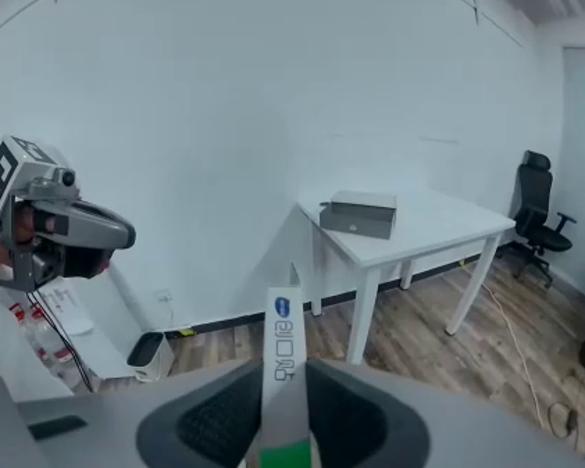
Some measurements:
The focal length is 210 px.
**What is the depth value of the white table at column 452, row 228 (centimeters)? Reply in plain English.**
Looking through the camera, the white table at column 452, row 228 is about 66.9 cm away.

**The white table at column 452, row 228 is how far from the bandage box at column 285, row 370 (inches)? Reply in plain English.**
The estimated distance from the white table at column 452, row 228 to the bandage box at column 285, row 370 is 32.6 in.

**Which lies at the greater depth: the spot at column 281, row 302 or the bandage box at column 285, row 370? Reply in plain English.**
In this photo, of the spot at column 281, row 302 and the bandage box at column 285, row 370, the more distant one is the spot at column 281, row 302.

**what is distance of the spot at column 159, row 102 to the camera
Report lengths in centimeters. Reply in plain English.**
The distance between the lens and the spot at column 159, row 102 is 71.6 cm.

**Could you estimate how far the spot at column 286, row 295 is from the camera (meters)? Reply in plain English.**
From the lens, the spot at column 286, row 295 is about 0.118 m away.

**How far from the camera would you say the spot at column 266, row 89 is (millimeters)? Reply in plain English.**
Seen from the camera, the spot at column 266, row 89 lies at a depth of 817 mm.

